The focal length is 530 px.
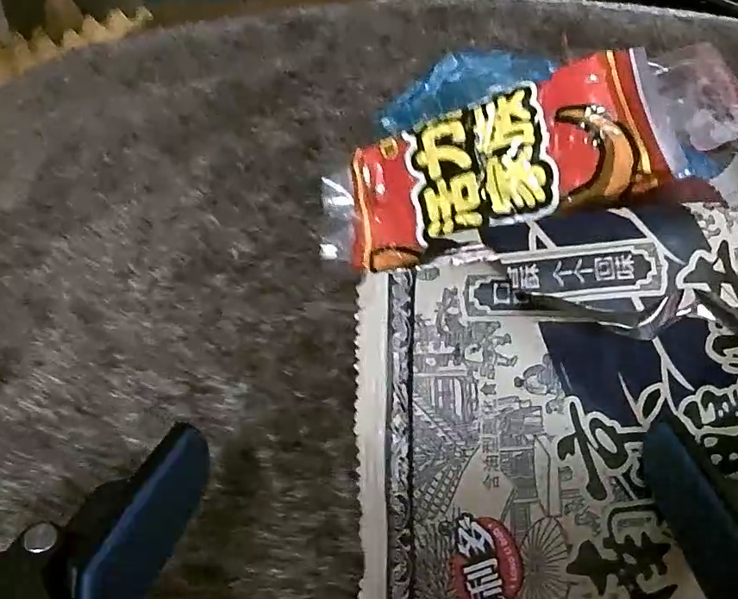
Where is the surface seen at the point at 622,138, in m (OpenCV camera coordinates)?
(0.060, -0.039, 0.114)

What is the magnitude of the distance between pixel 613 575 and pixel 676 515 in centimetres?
1.8

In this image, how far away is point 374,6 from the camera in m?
0.30

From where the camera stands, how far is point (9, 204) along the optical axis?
213 mm

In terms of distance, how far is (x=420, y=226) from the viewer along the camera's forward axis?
0.472ft

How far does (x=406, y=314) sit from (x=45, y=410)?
0.12 metres

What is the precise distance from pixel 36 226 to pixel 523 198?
0.653 ft

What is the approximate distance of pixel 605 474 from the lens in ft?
0.30

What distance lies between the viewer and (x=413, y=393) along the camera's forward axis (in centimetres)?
11.4

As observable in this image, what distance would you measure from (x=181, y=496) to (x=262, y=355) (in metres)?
0.06

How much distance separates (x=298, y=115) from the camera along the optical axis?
23.3cm

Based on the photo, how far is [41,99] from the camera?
0.913ft

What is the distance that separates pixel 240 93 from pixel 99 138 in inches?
3.01

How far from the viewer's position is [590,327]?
10.1 centimetres

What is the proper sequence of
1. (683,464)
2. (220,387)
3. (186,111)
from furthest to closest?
1. (186,111)
2. (220,387)
3. (683,464)

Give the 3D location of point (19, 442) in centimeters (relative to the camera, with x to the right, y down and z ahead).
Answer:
(-11.0, 4.5, 13.6)

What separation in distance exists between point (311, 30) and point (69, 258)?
7.53 inches

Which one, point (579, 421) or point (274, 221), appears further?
point (274, 221)

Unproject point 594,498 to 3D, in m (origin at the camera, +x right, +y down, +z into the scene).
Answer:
(0.043, 0.039, 0.092)

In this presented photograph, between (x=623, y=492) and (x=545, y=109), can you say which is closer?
(x=623, y=492)

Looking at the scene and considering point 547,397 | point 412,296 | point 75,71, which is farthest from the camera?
point 75,71

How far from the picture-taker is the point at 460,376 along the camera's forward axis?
0.361 feet

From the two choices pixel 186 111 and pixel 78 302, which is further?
pixel 186 111
